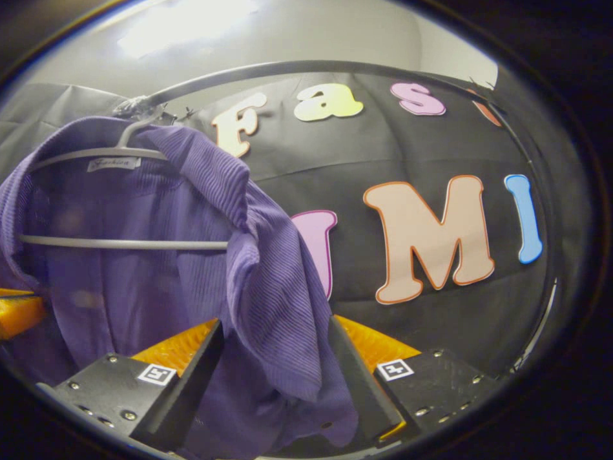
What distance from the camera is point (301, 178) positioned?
520 mm

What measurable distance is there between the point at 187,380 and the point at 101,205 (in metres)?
0.164

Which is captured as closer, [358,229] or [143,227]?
[143,227]

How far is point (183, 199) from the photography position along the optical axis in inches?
5.88

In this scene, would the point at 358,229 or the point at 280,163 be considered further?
the point at 280,163

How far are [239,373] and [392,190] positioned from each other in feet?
1.503

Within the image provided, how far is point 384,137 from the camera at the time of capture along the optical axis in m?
0.500

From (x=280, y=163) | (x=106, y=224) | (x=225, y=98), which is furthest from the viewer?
(x=225, y=98)

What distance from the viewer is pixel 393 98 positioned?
0.546 m

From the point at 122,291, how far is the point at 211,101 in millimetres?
1108

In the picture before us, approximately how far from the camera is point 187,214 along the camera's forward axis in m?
0.148

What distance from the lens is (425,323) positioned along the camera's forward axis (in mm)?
370

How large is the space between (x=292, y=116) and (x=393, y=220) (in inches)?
19.73

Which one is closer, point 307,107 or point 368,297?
point 368,297

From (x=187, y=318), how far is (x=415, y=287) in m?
0.432

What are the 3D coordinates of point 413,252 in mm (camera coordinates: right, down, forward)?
(236, 54, 408)

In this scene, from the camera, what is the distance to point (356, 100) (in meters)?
0.566

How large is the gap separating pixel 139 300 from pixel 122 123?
19.1cm

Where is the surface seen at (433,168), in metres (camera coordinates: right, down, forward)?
(0.337, -0.180, 0.444)

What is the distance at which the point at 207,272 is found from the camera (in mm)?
138

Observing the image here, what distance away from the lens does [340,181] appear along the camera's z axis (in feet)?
1.604

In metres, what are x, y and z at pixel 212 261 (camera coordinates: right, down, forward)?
(-0.069, 0.027, 0.140)

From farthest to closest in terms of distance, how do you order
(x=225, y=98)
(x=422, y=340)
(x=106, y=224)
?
(x=225, y=98)
(x=422, y=340)
(x=106, y=224)
